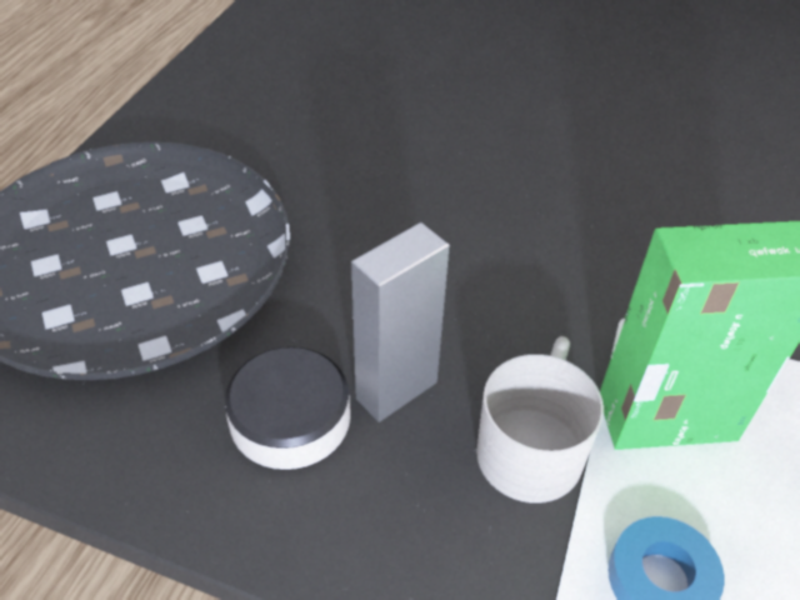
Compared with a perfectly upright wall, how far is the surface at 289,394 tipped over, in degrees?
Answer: 90
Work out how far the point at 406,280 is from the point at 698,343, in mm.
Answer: 178
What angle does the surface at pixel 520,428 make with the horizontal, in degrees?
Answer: 0
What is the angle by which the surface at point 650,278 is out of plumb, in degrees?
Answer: 0
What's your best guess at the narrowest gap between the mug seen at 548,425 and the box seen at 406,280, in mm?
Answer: 50
